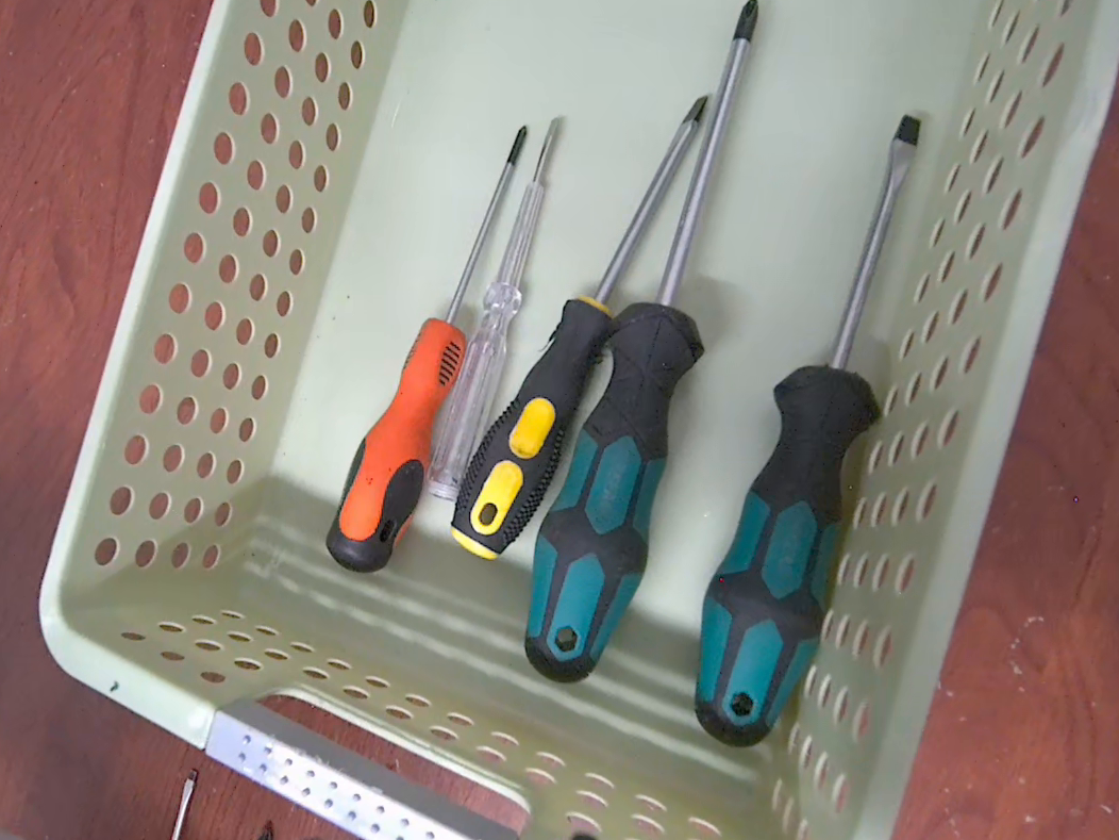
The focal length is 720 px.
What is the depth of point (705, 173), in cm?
23.0
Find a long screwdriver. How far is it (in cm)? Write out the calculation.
Pixel: (596, 524)
Endpoints: (615, 328), (701, 351)
Size in pixels = sqrt((701 - 615)^2 + (351 - 328)^2) = 89 px
True size: about 2.6 cm
Distance = focal length * true size / size in pixels = 720 * 2.6 / 89 = 21.0 cm
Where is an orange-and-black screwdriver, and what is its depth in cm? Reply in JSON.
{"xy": [390, 466], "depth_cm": 23.6}
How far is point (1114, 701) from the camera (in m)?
0.19
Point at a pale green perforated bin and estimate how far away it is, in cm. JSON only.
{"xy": [447, 0], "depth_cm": 27.3}
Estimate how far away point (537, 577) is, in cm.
21.7
